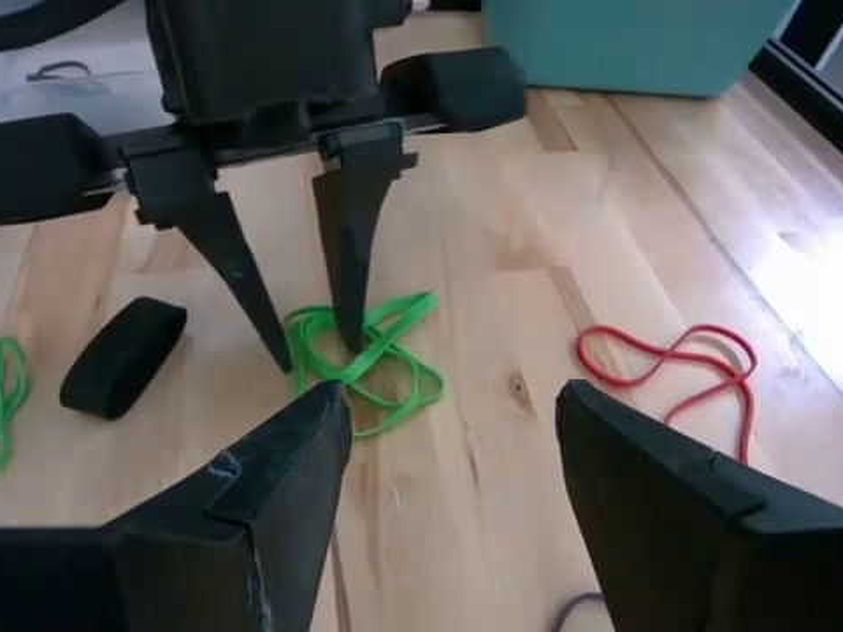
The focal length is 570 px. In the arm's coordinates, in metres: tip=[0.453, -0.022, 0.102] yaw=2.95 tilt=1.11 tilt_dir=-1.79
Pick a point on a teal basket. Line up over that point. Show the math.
Teal basket: at (654, 46)
Where the gripper would land: (421, 587)
Offset right in the image ≈ 0.153 m
Offset up in the image ≈ 0.318 m
Image right, in the arm's axes = (cos(yaw), sin(yaw)) = (cos(2.95), sin(2.95)) = (-0.982, 0.190)
Image up, in the arm's axes = (-sin(yaw), cos(yaw)) = (-0.190, -0.982)
Move = offset right × image right + offset up × image up = 0.153 × (-0.982, 0.190) + 0.318 × (-0.190, -0.982) = (-0.211, -0.283) m
New position = tip + move = (0.453, -0.022) + (-0.211, -0.283) = (0.242, -0.305) m
Length of the move = √((-0.211)² + (-0.283)²) = 0.353 m
Lined up before the move (within 0.02 m)? 0.353 ≥ 0.02, so no
